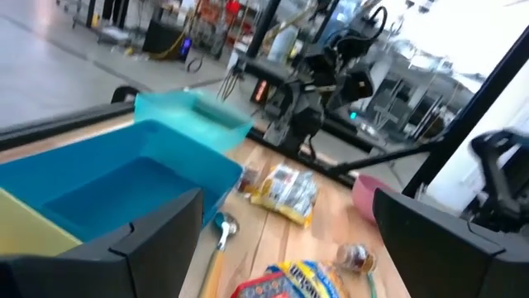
Gripper fixed: must the blue bin at [96, 182] move left to align with it? Return a boolean.
False
From the camera's perspective, does the hand sit right or left of the yellow tray at [31, 236]?
Right.
So if the arm pushes the gripper 40 cm forward, do the fingertips end up past the blue bin at [96, 182] or not? Return a boolean.
True
